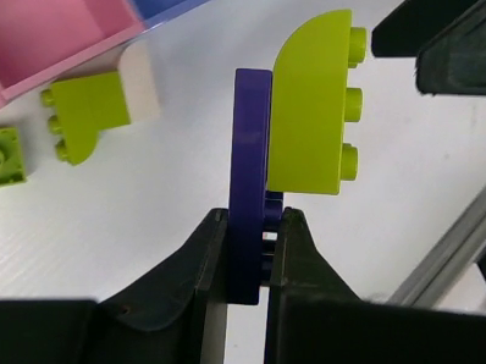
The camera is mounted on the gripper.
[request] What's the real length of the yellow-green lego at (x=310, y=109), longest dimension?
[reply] about 4.6 centimeters
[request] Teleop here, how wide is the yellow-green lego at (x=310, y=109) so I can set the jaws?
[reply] about 2.4 centimeters
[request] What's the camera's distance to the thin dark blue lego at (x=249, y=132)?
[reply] about 12.4 centimeters
